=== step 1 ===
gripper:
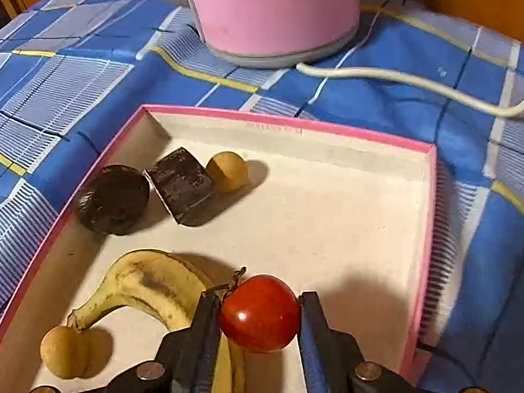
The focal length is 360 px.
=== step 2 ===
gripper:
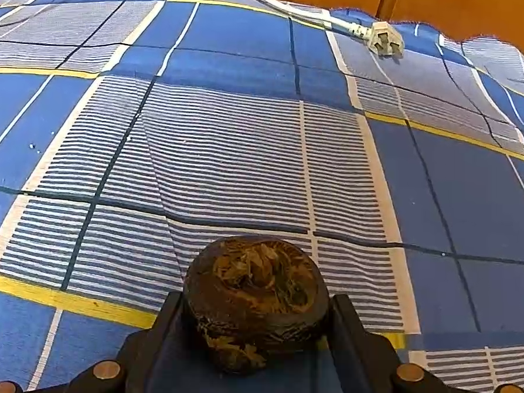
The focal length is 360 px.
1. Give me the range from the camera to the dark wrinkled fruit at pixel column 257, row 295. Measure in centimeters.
roughly 10.3 centimetres
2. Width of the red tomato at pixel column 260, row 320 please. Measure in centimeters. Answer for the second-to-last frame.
roughly 2.5 centimetres
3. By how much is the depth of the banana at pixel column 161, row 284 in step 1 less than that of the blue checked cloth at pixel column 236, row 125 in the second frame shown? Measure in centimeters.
4.2 centimetres
